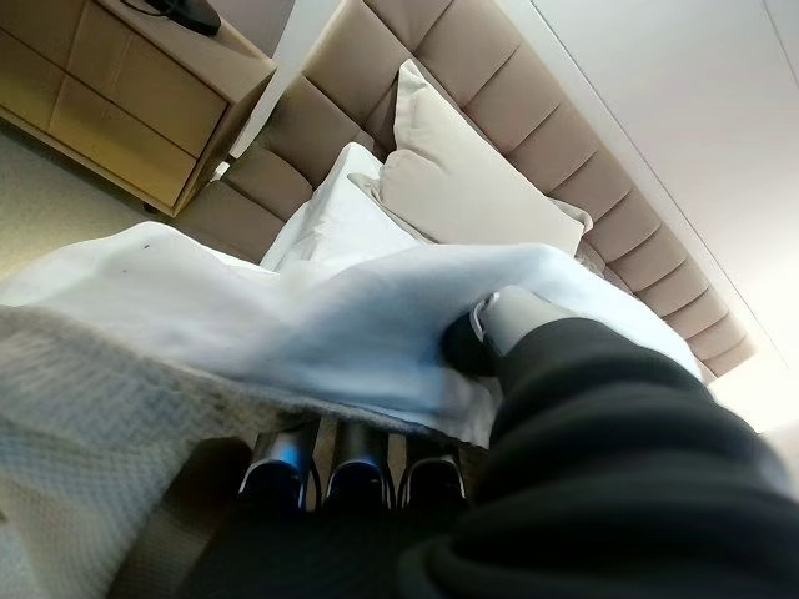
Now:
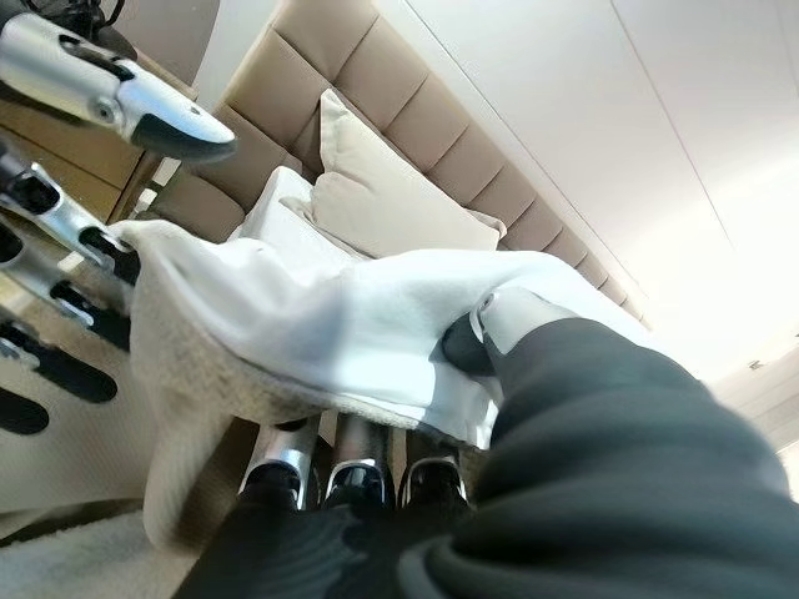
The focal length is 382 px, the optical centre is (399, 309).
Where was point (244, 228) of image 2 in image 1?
[310, 205]
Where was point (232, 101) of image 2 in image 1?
[309, 72]
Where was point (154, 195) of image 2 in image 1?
[226, 166]
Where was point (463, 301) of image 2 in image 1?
moved
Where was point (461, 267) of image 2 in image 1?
moved
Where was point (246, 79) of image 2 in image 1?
[325, 48]
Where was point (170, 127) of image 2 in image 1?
moved
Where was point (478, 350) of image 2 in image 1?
on the gripper
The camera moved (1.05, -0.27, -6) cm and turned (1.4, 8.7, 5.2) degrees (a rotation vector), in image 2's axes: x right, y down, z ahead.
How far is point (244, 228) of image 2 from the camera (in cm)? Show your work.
Same point in image 1: (310, 205)
Lens distortion: small
Without the rotation = (310, 205) rotated by (-1.4, -8.7, -5.2) degrees = (238, 222)
Shift in x = 238 - 244 = -6 px, too small to triangulate
Depth ~ 78.6 cm
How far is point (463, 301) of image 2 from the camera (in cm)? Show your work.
Same point in image 1: it moved, so can't triangulate
Depth ~ 9.9 cm
